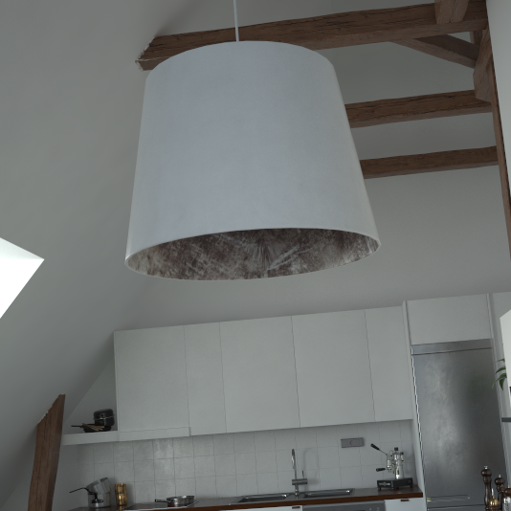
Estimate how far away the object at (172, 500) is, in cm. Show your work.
Opposite edges: (155, 502), (194, 499)
Actual size ≈ 32.5 cm
Apparent size = √((194 - 155)² + (502 - 499)²) = 39 px
Focal length ≈ 850 px
Distance = focal length · actual size / apparent size = 850 · 32.5 / 39 = 708.3 cm
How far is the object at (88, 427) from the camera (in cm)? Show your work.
Opposite edges: (70, 425), (111, 428)
Actual size ≈ 34.7 cm
Apparent size = √((111 - 70)² + (428 - 425)²) = 41 px
Distance = focal length · actual size / apparent size = 850 · 34.7 / 41 = 719.4 cm
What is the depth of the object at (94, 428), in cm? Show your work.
Opposite edges: (81, 427), (111, 430)
Actual size ≈ 25.3 cm
Apparent size = √((111 - 81)² + (430 - 427)²) = 30 px
Distance = focal length · actual size / apparent size = 850 · 25.3 / 30 = 716.8 cm
